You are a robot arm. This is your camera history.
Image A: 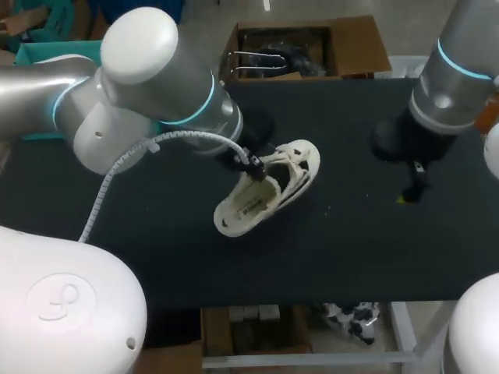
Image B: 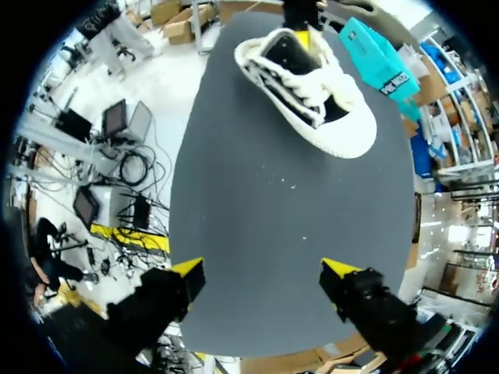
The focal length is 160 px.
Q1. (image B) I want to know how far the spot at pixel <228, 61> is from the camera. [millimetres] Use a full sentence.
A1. From where the picture was taken, the spot at pixel <228, 61> is about 292 millimetres away.

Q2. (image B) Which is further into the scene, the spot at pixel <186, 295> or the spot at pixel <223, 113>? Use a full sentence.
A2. Between the spot at pixel <186, 295> and the spot at pixel <223, 113>, the more distant from the lens is the spot at pixel <223, 113>.

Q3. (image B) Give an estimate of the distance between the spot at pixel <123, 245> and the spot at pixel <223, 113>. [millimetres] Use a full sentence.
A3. From the spot at pixel <123, 245> to the spot at pixel <223, 113> it is 1214 millimetres.

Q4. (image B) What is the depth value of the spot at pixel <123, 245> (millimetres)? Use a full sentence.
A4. Seen from the camera, the spot at pixel <123, 245> lies at a depth of 854 millimetres.

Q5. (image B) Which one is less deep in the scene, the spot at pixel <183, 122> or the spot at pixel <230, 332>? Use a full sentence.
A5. Looking at the spot at pixel <183, 122> and the spot at pixel <230, 332>, the camera sits closer to the spot at pixel <230, 332>.

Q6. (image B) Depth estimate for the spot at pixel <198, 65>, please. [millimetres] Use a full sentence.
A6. The camera sees the spot at pixel <198, 65> at a depth of 880 millimetres.

